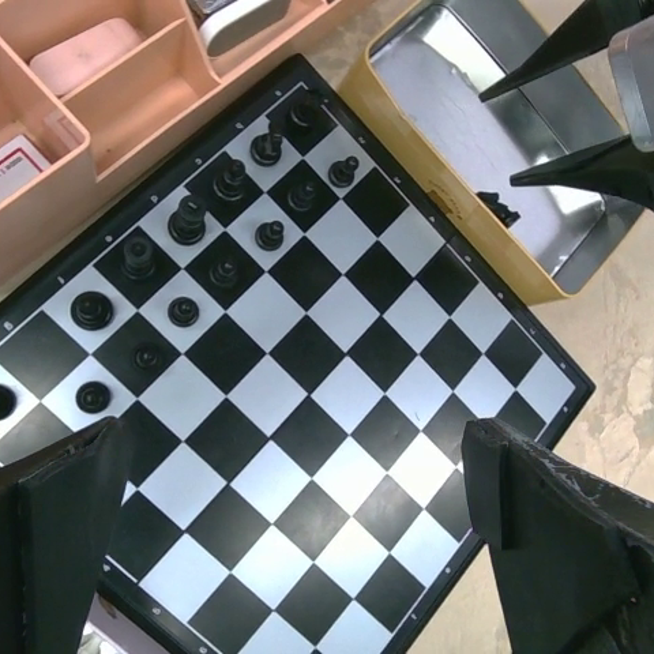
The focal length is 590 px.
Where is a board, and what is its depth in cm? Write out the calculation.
Position in the image: (294, 545)
Endpoints: (90, 229), (431, 611)
Apparent span = sqrt((431 - 90)**2 + (611 - 229)**2) = 512 px
Actual span ~ 27.9 cm
Depth = focal length * actual span / apparent span = 590 * 27.9 / 512 = 32.2 cm
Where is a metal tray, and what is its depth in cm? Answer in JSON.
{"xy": [459, 41], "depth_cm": 39.0}
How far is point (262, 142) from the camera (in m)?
0.313
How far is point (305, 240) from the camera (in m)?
0.329
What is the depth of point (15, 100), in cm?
27.0
